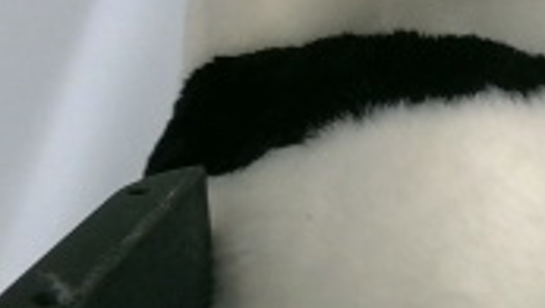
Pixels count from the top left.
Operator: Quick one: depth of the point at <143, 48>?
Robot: The camera is 24.7 centimeters from the point at <143, 48>.
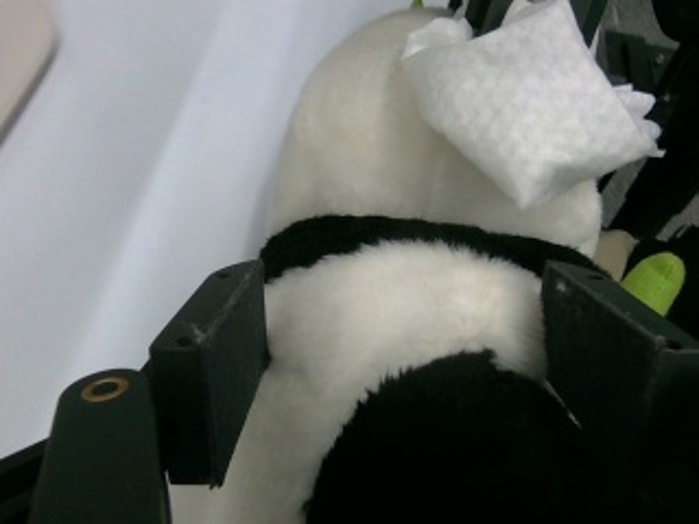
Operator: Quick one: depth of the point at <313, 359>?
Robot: The camera is 11.3 centimeters from the point at <313, 359>.
